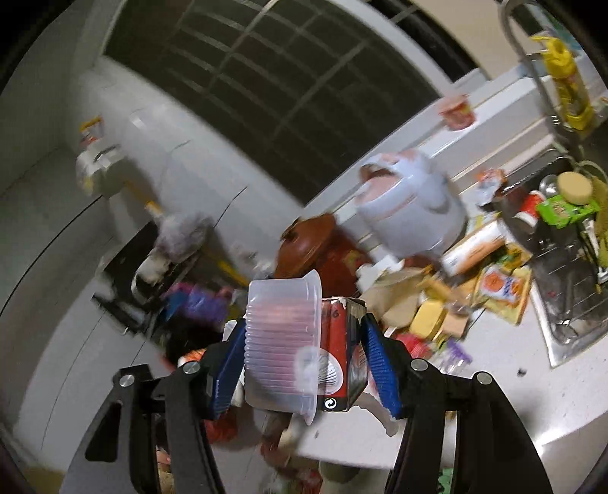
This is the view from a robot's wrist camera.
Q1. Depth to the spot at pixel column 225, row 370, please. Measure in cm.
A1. Roughly 7.7 centimetres

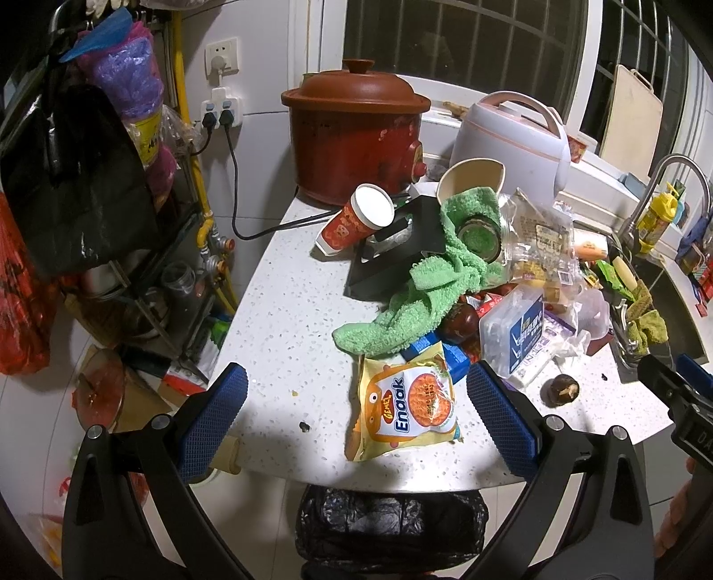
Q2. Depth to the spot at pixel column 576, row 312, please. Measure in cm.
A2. Roughly 25.4 centimetres

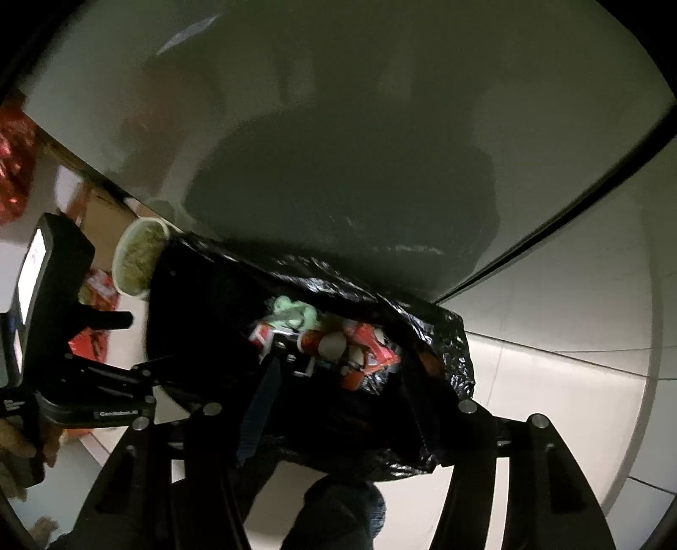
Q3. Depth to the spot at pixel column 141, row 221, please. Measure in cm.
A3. Roughly 74.0 centimetres

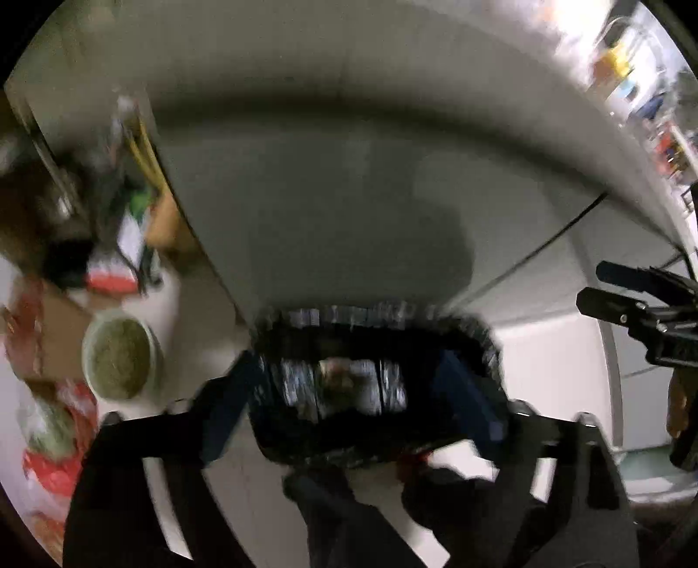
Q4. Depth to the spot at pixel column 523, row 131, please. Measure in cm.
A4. Roughly 10.0 centimetres

